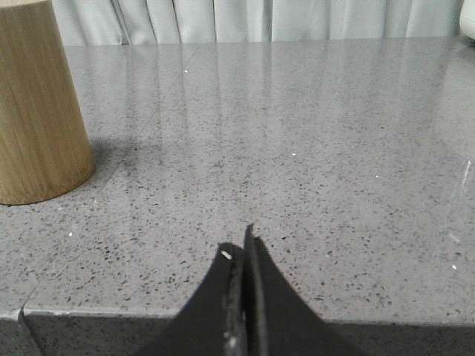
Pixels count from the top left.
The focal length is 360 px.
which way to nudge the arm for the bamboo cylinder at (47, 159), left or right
left
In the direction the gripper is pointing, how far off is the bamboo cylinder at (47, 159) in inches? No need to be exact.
6 inches
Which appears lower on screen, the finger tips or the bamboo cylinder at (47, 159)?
the finger tips
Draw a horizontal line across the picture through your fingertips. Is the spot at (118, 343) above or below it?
below
